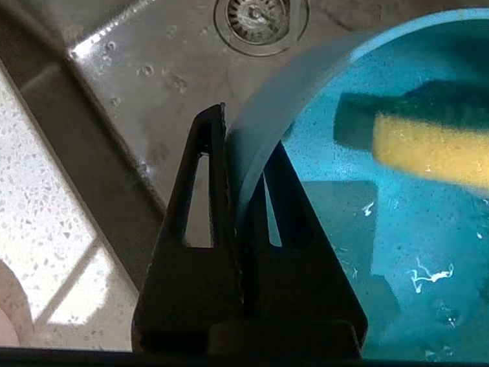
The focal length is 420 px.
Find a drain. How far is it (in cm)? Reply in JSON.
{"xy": [254, 0], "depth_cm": 49.5}
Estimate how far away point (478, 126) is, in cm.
13.0
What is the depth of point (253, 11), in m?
0.492
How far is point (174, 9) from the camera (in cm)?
50.1
